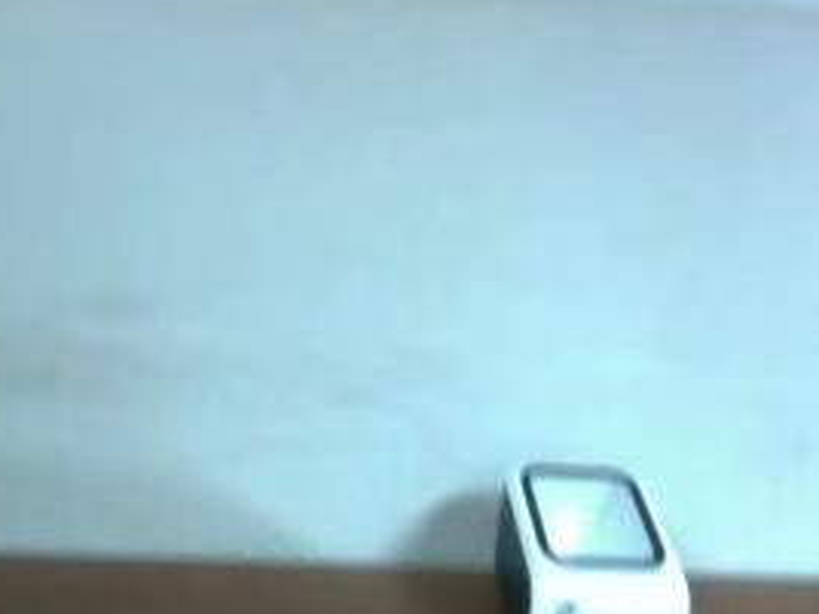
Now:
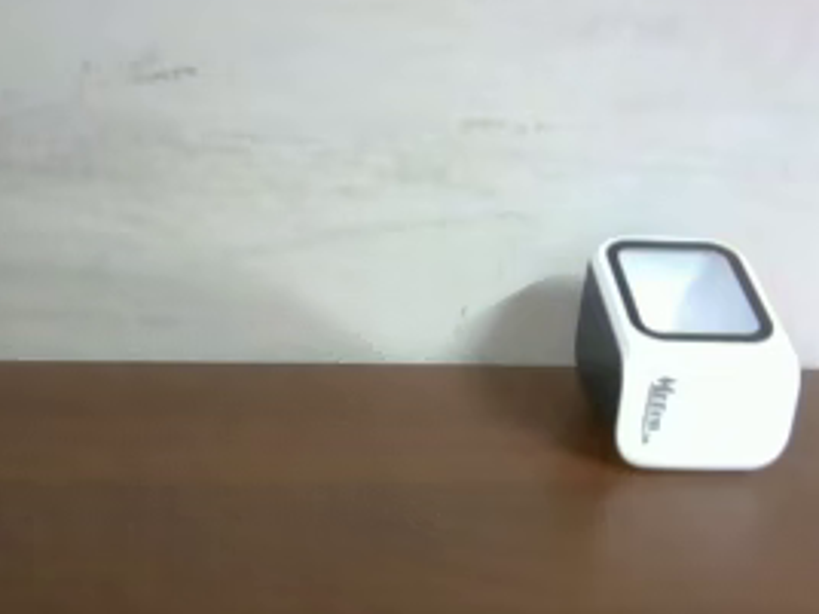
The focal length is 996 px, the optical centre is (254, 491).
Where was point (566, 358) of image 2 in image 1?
[487, 564]
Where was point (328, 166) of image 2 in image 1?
[270, 388]
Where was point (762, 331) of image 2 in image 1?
[656, 557]
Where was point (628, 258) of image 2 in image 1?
[538, 484]
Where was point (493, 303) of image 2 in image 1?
[419, 509]
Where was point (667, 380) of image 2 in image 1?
[571, 603]
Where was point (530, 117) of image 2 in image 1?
[451, 353]
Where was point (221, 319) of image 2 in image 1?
[169, 518]
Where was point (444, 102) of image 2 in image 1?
[375, 337]
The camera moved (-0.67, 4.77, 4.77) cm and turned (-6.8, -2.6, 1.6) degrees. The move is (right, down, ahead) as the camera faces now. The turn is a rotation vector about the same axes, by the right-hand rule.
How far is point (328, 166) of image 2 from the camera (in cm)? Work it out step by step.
Match in image 1: (270, 388)
Lens distortion: small
With the camera's turn undone = (270, 388) rotated by (6.8, 2.6, -1.6) degrees = (311, 265)
Disparity in y = 265 - 166 = 99 px
Pixels from centre = 265 - 491 = -226 px
Depth = (focal length * move down - pixels from centre * move ahead) / disparity = (996 * 4.77 - (-226) * 4.77) / 99 = (4750.92 - (-1078.02)) / 99 = 5828.94 / 99 = 58.9 cm
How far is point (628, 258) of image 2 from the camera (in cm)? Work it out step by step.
Match in image 1: (538, 484)
Lens distortion: small
With the camera's turn undone = (538, 484) rotated by (6.8, 2.6, -1.6) degrees = (588, 355)
Disparity in y = 355 - 258 = 97 px
Pixels from centre = 355 - 491 = -136 px
Depth = (focal length * move down - pixels from centre * move ahead) / disparity = (996 * 4.77 - (-136) * 4.77) / 97 = (4750.92 - (-648.72)) / 97 = 5399.64 / 97 = 55.7 cm
